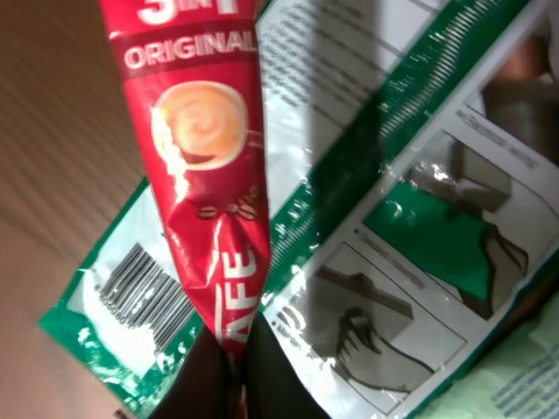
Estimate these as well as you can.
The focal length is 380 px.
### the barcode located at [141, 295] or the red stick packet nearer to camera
red stick packet

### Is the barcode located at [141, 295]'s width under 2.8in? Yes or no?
Yes

